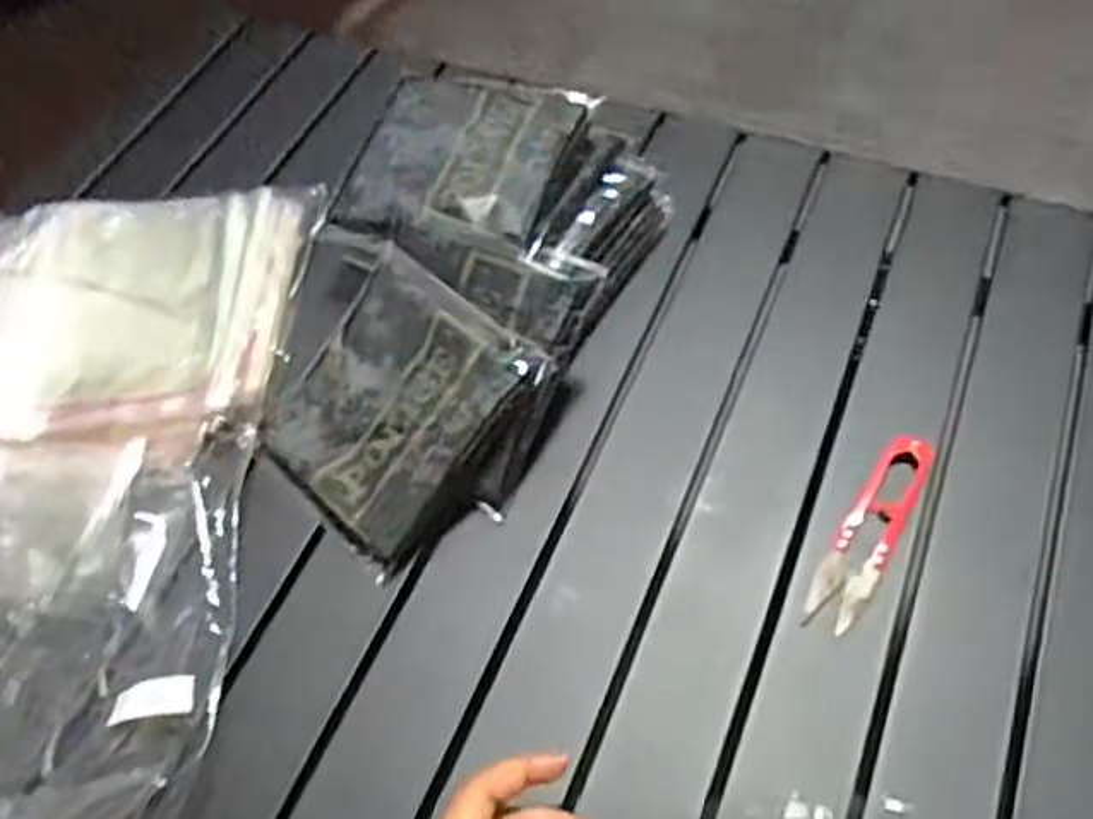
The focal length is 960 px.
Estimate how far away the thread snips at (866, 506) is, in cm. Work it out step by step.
Edges: (915, 436), (806, 625)
True size ≈ 11.1 cm
Size in pixels = √((915 − 806)² + (625 − 436)²) = 218 px
Distance = focal length × true size ÷ size in pixels = 960 × 11.1 ÷ 218 = 48.9 cm
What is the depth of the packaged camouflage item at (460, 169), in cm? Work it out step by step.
Edges: (346, 175), (574, 173)
True size ≈ 13.7 cm
Size in pixels = √((574 − 346)² + (175 − 173)²) = 228 px
Distance = focal length × true size ÷ size in pixels = 960 × 13.7 ÷ 228 = 57.7 cm
